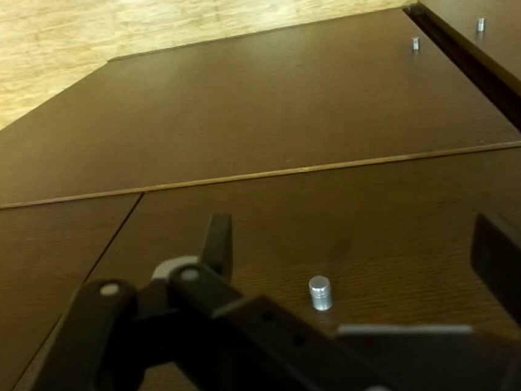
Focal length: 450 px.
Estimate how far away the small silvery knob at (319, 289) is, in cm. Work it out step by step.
True size ≈ 2.1 cm
Edge pixels: (318, 276), (323, 311)
Size in the image = √((323 - 318)² + (311 - 276)²) = 35 px
Distance from the camera = focal length × true size / size in the image = 450 × 2.1 / 35 = 27.0 cm
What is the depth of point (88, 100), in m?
0.809
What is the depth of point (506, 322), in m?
0.226
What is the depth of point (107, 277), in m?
0.328
